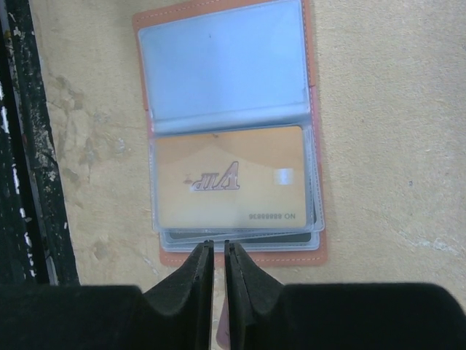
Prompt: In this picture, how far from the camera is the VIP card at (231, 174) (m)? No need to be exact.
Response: 0.18 metres

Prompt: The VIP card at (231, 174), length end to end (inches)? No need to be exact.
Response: 3 inches

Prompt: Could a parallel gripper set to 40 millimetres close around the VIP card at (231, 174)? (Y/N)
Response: N

